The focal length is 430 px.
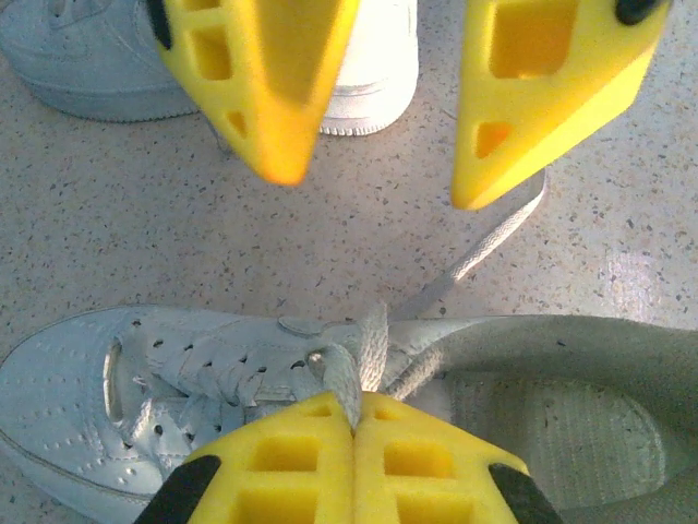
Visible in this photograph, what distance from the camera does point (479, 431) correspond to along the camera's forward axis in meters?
0.18

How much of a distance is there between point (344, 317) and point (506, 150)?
164 millimetres

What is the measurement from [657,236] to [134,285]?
28.6cm

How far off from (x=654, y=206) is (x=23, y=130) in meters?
0.41

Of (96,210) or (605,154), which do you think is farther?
(96,210)

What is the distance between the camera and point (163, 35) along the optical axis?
9.0 cm

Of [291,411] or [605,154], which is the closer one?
[291,411]

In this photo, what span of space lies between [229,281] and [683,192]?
252 mm

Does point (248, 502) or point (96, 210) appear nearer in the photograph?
point (248, 502)

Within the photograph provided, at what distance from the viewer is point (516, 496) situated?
5.6 cm

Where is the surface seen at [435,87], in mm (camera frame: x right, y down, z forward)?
(56, -112, 274)

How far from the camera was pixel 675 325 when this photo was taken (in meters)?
0.20

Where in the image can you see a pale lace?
(347, 384)

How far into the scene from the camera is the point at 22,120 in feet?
1.00

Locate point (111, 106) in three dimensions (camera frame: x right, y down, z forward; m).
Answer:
(-0.156, -0.102, 0.276)

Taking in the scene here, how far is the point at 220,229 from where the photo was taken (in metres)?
0.25

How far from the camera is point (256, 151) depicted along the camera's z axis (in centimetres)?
9.2

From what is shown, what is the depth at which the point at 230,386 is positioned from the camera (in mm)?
124
